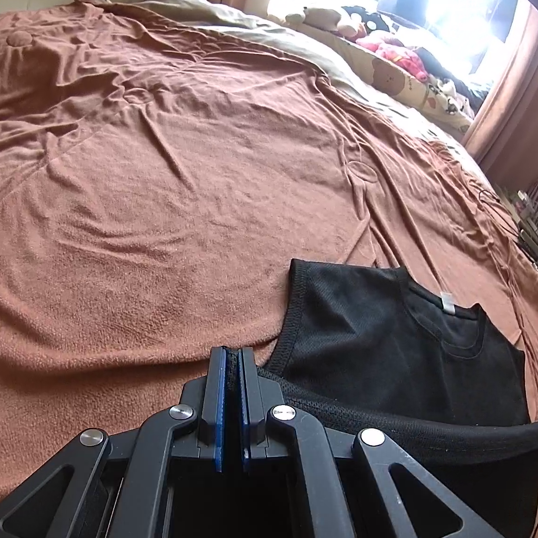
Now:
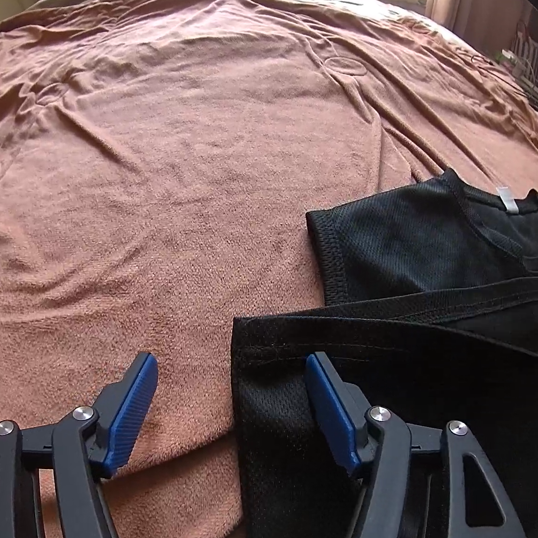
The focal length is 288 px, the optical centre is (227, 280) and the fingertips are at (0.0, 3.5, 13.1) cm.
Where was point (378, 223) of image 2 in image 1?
[335, 279]
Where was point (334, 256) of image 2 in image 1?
[300, 287]
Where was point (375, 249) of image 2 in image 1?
[327, 293]
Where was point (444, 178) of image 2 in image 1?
[396, 270]
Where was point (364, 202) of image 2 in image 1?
[331, 265]
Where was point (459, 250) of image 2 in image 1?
[389, 317]
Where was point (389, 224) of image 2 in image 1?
[342, 283]
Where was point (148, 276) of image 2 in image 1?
[182, 257]
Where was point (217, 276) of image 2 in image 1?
[225, 273]
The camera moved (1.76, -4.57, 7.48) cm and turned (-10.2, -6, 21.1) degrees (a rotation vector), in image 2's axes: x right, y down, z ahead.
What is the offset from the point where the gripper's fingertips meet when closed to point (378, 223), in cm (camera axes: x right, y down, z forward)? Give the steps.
In image 1: (335, 279)
Lens distortion: too large to triangulate
Estimated depth ≈ 14.6 cm
Right of the camera ≈ 8.6 cm
Down from the camera ≈ -3.3 cm
Offset = (right, down, depth) - fingertips = (8.6, -3.3, 14.6) - (0.0, 3.5, 13.1) = (8.6, -6.8, 1.5) cm
Would the fingertips close on that exact spot? no
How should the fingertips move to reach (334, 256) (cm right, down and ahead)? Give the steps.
In image 1: (300, 287)
Lens distortion: small
With the camera's turn undone = (300, 287) rotated by (10.2, 6, -21.1) degrees = (322, 202)
Shift in y = 202 - 256 = -54 px
Pixels from centre = 202 - 280 = -78 px
Depth = (focal length · move down - pixels from centre · move ahead) / shift = (288 · (-4.57) - (-78) · 7.48) / (-54) = (-1316.16 - (-583.44)) / (-54) = -732.72 / (-54) = 13.6 cm
Right of the camera ≈ 5.3 cm
Down from the camera ≈ -1.2 cm
Offset = (right, down, depth) - fingertips = (5.3, -1.2, 13.6) - (0.0, 3.5, 13.1) = (5.3, -4.7, 0.5) cm
Would the fingertips close on that exact spot? no
